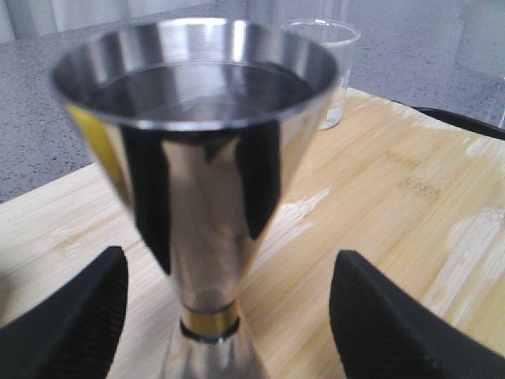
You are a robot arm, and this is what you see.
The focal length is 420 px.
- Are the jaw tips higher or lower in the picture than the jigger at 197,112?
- Lower.
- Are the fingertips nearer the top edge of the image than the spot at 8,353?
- Yes.
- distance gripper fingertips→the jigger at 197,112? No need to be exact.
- 5 cm.
